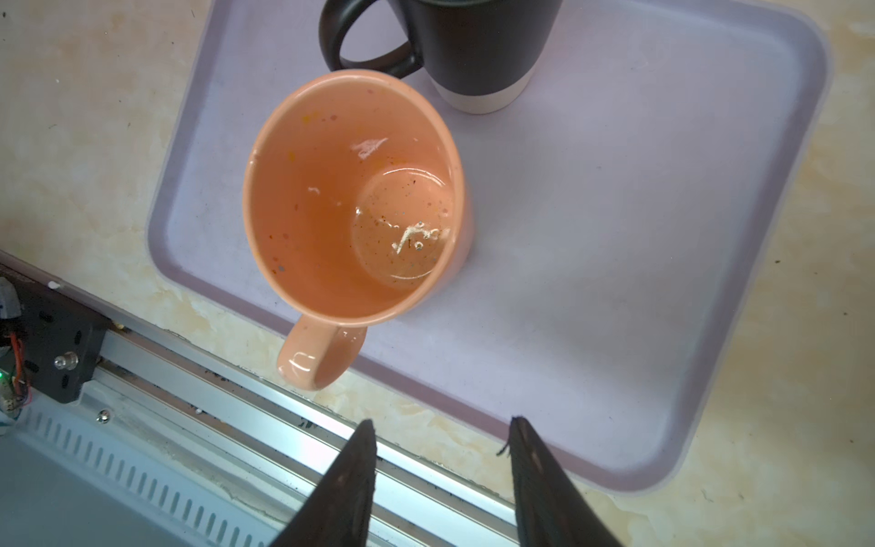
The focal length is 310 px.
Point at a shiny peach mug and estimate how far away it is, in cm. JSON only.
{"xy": [357, 209], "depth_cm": 20.5}
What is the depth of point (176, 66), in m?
0.241
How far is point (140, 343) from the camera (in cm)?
24.6
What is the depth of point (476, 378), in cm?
20.1
